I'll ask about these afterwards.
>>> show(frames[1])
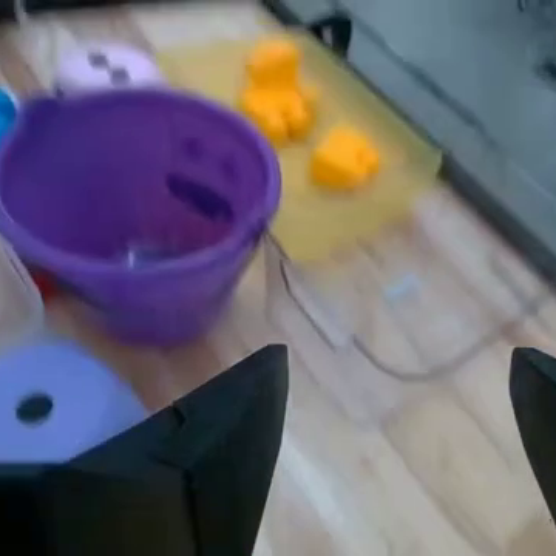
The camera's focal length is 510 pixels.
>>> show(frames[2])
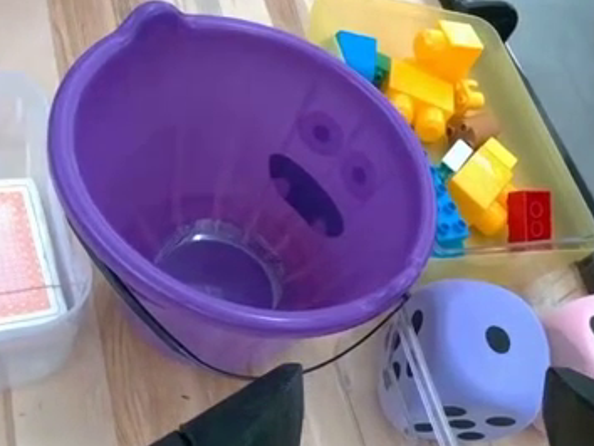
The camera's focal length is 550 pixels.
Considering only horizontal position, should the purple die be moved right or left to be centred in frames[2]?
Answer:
left
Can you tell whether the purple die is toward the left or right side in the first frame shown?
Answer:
left
